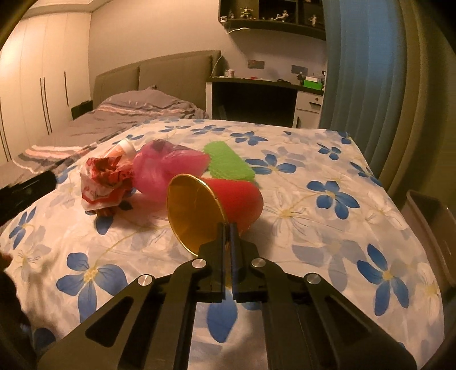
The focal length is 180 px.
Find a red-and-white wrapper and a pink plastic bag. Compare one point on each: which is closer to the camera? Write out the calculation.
Red-and-white wrapper: pixel (107, 179), depth ≈ 17.4 cm
Pink plastic bag: pixel (160, 159), depth ≈ 20.2 cm
Compare the depths: 17.4 < 20.2
Answer: red-and-white wrapper
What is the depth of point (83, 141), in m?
0.781
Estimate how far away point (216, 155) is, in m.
0.302
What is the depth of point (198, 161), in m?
0.227
